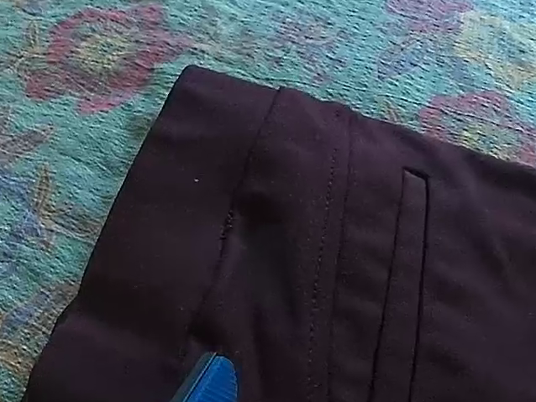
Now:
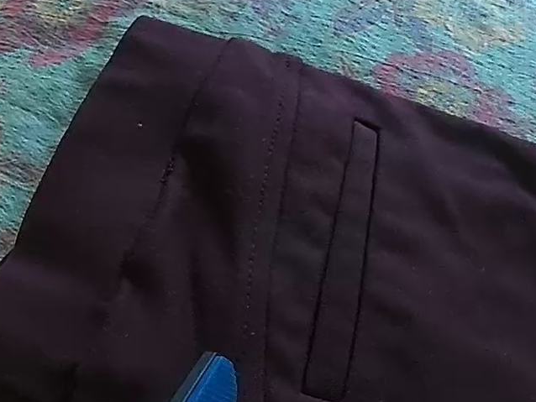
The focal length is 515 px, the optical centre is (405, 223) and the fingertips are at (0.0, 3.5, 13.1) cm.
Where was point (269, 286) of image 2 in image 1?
[330, 341]
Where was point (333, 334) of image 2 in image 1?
[391, 384]
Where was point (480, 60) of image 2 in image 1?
[520, 98]
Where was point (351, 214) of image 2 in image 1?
[405, 266]
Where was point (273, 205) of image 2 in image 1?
[331, 260]
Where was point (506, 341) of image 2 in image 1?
out of view
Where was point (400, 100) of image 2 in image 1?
[446, 145]
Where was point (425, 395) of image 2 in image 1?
out of view
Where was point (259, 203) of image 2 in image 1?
[318, 259]
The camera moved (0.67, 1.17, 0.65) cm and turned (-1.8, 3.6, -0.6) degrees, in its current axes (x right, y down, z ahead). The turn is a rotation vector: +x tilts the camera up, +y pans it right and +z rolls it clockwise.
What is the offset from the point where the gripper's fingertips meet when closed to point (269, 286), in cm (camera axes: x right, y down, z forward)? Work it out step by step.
Match in image 1: (330, 341)
Lens distortion: small
With the camera's turn undone = (330, 341) rotated by (1.8, -3.6, 0.6) degrees = (296, 324)
Shift in y = 324 - 286 = 38 px
Pixels from centre = 324 - 223 = 101 px
Depth = (focal length * move down - pixels from centre * move ahead) / shift = (515 * 1.17 - 101 * 0.65) / 38 = (602.55 - 65.65) / 38 = 536.9 / 38 = 14.1 cm
Right of the camera = (x - centre x) * depth / focal length = (269 - 405) * 14.1 / 515 = -3.7 cm
Down from the camera = (y - centre y) * depth / focal length = (286 - 223) * 14.1 / 515 = 1.7 cm
Offset = (right, down, depth) - fingertips = (-3.7, 1.7, 14.1) - (0.0, 3.5, 13.1) = (-3.7, -1.8, 1.0) cm
Between the fingers? maybe
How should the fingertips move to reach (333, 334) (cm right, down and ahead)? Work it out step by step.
Match in image 1: (391, 384)
Lens distortion: too large to triangulate
Depth by eye ≈ 14.0 cm
Right of the camera = (x - centre x) * depth / focal length = (333 - 405) * 14.0 / 515 = -2.0 cm
Down from the camera = (y - centre y) * depth / focal length = (334 - 223) * 14.0 / 515 = 3.0 cm
Offset = (right, down, depth) - fingertips = (-2.0, 3.0, 14.0) - (0.0, 3.5, 13.1) = (-2.0, -0.5, 0.9) cm
Between the fingers? maybe
